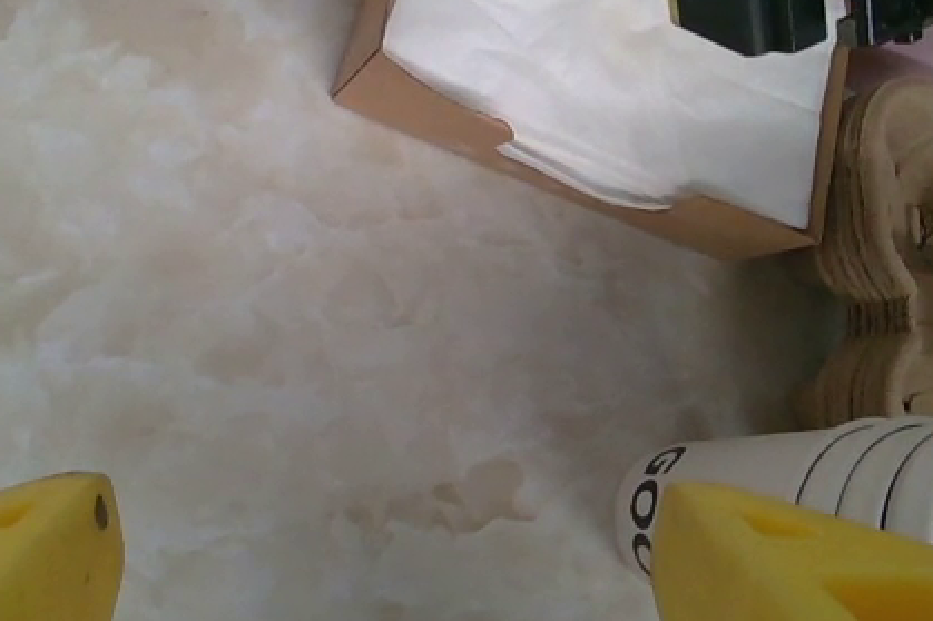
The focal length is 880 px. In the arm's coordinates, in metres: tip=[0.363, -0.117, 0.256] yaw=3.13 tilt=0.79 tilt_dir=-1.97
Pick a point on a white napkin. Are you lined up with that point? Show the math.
White napkin: pixel (533, 16)
Where the gripper would land if it went straight down: (143, 461)
Offset right in the image: about 0.136 m
Offset up in the image: about 0.177 m
Image right, in the arm's axes = (cos(yaw), sin(yaw)) = (cos(3.13), sin(3.13)) = (-1.000, 0.012)
Image up, in the arm's axes = (-sin(yaw), cos(yaw)) = (-0.012, -1.000)
Move = offset right * image right + offset up * image up = 0.136 * (-1.000, 0.012) + 0.177 * (-0.012, -1.000) = (-0.138, -0.175) m
Target = tip + move = (0.363, -0.117) + (-0.138, -0.175) = (0.225, -0.292) m
Length of the move = sqrt((-0.138)^2 + (-0.175)^2) = 0.223 m
Lined up (within 0.02 m)? 0.223 >= 0.02, so no
